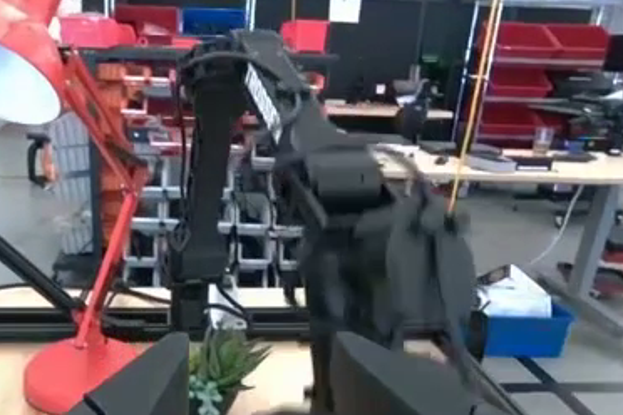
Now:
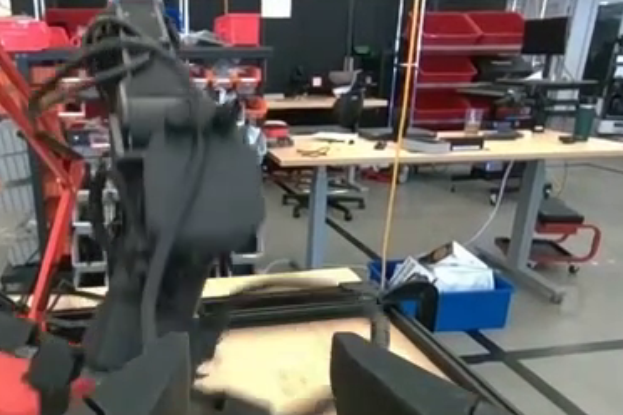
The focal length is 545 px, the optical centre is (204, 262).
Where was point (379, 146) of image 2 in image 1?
[440, 161]
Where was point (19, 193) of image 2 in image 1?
[77, 184]
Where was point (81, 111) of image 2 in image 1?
[143, 109]
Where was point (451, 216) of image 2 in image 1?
[511, 236]
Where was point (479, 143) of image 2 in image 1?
[548, 164]
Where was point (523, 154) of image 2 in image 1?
[594, 179]
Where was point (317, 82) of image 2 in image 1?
[380, 90]
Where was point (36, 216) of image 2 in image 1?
[91, 208]
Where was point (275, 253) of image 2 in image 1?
hidden
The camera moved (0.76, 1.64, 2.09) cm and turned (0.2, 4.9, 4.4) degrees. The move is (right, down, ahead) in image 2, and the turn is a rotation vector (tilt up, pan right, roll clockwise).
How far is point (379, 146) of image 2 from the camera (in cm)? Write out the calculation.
Same point in image 1: (440, 161)
Lens distortion: small
With the camera's turn undone = (440, 161) rotated by (-0.2, -4.9, -4.4) degrees = (378, 151)
Disparity in y = 151 - 146 = 5 px, too small to triangulate
Depth by eye ≈ 262.5 cm
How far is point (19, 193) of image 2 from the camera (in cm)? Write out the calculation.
Same point in image 1: (77, 184)
Lens distortion: small
With the camera's turn undone = (77, 184) rotated by (-0.2, -4.9, -4.4) degrees = (21, 196)
Disparity in y = 196 - 193 = 3 px, too small to triangulate
Depth by eye ≈ 271.7 cm
